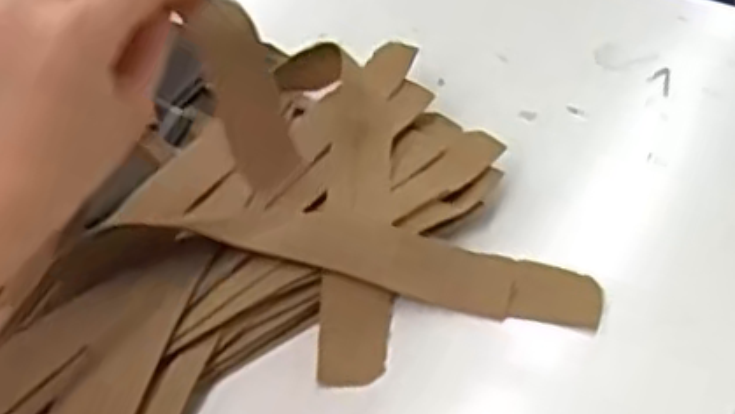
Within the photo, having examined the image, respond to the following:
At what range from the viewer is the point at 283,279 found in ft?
1.463

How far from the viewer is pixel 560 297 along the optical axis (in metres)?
0.448

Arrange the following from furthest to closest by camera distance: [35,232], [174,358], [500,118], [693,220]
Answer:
1. [500,118]
2. [693,220]
3. [174,358]
4. [35,232]

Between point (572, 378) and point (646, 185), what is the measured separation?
0.114 m

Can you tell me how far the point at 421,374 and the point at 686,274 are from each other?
0.122 m

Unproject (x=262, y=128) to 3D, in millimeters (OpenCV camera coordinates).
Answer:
(-44, -33, 448)

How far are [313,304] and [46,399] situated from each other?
0.109 metres

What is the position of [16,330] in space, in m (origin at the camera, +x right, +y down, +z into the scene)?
(-0.138, 0.049, 0.432)

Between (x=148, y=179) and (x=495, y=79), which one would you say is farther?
(x=495, y=79)

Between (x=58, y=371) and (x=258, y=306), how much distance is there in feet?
0.262

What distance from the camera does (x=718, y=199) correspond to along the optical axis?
48.0cm

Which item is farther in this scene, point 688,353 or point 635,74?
point 635,74

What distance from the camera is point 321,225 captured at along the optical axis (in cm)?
46.3

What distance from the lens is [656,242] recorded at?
46.6 centimetres

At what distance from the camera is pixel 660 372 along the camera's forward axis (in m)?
0.422

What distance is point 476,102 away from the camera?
0.536 m

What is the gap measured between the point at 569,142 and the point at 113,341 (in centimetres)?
23.3

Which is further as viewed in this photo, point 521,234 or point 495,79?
point 495,79

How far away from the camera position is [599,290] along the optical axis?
44.9cm

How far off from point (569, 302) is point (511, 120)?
0.386ft

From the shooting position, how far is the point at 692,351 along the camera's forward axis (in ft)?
1.399

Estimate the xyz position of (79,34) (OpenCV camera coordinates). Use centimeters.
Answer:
(-9.3, -5.6, 35.1)

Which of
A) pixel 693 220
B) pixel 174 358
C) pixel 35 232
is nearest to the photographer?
pixel 35 232
